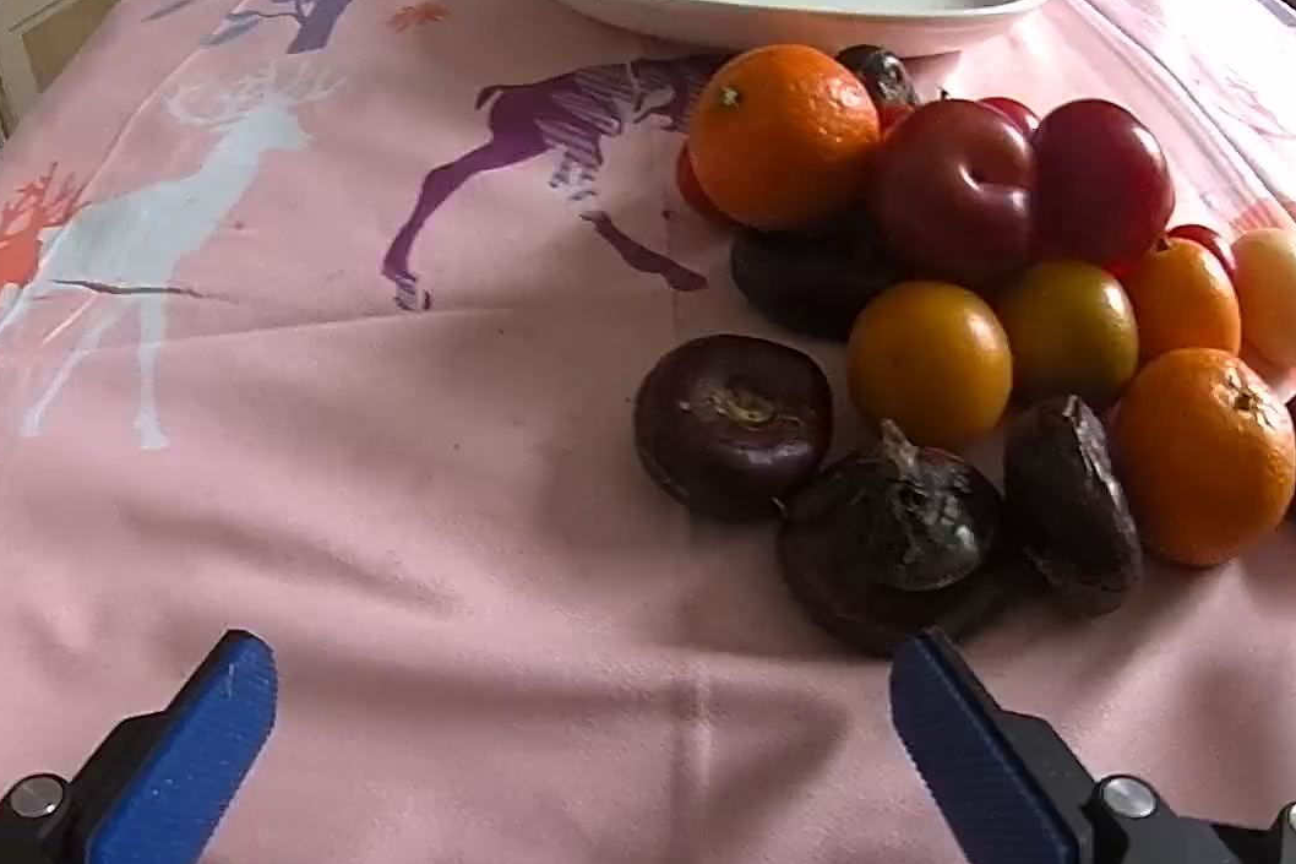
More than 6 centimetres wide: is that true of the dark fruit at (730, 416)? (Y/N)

N.

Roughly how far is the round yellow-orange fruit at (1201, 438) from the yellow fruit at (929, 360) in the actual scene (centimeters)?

About 6 centimetres.

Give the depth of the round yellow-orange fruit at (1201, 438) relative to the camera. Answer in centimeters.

About 11 centimetres.

